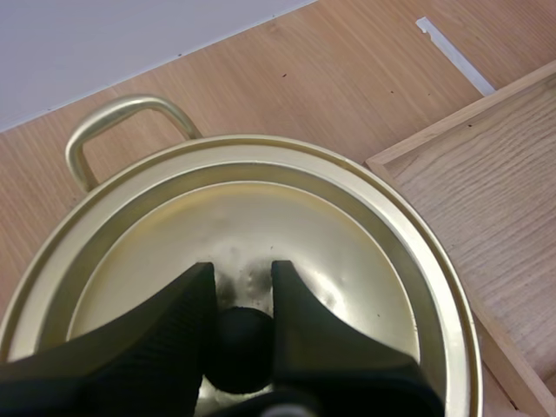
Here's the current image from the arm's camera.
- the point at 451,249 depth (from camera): 19.1 centimetres
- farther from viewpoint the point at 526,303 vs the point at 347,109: The point at 347,109
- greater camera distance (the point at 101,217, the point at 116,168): The point at 116,168
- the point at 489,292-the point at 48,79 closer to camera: The point at 489,292
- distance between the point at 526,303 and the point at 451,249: 4.9 centimetres
